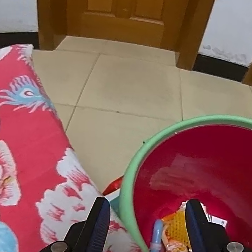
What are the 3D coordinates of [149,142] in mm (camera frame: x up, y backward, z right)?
(-19, -262, 27)

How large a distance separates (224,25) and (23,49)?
1126mm

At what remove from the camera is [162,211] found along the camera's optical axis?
1.401 feet

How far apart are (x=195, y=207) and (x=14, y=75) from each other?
0.932 ft

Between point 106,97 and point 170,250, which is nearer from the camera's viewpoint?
point 170,250

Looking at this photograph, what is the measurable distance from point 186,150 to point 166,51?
1.294 metres

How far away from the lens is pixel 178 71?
133.2 centimetres

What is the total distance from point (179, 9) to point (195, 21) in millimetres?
231

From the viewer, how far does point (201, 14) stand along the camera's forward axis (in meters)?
1.080

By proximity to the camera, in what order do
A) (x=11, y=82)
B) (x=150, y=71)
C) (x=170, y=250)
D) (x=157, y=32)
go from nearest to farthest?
(x=11, y=82)
(x=170, y=250)
(x=150, y=71)
(x=157, y=32)

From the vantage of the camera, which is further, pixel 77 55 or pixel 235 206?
pixel 77 55

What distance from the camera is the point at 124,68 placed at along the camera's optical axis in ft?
4.199

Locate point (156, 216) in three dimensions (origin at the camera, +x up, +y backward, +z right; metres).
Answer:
(-0.178, -0.419, 0.058)

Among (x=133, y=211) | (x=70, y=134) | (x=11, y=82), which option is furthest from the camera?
(x=70, y=134)

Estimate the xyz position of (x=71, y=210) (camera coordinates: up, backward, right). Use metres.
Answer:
(-0.066, -0.168, -0.044)

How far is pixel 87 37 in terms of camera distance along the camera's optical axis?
58.88 inches

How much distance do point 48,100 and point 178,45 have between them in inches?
51.04

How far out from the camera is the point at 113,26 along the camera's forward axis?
141.9 cm

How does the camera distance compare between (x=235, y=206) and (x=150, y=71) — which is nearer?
(x=235, y=206)

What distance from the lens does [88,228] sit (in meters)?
0.089

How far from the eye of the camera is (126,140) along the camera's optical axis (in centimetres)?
93.4

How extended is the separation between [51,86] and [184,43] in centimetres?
77.5

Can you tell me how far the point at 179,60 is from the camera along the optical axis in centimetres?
131.8
